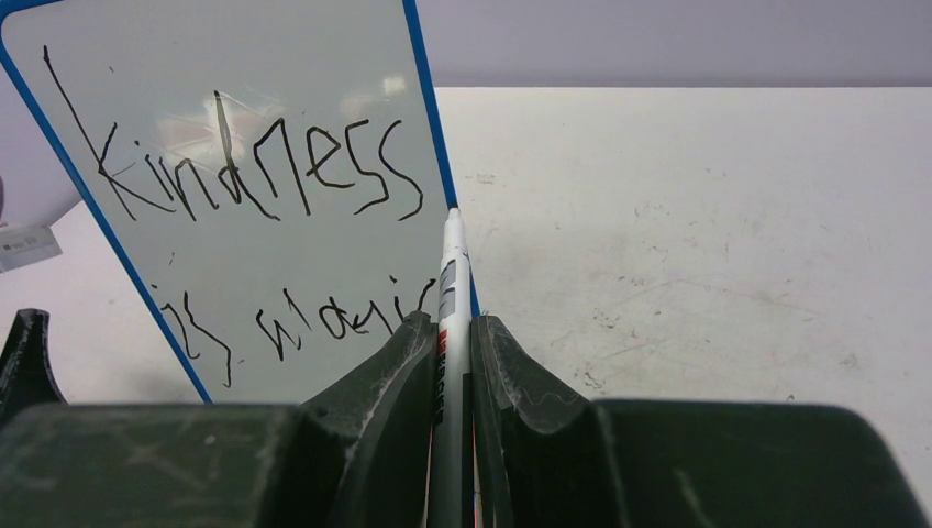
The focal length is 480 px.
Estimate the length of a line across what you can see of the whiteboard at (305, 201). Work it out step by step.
Actual span ~ 21.2 cm
Opposite edges: (87, 201), (453, 201)
Span in pixels = 453 - 87 = 366 px
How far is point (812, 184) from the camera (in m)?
0.459
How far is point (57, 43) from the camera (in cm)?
23.4
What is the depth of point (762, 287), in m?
0.390
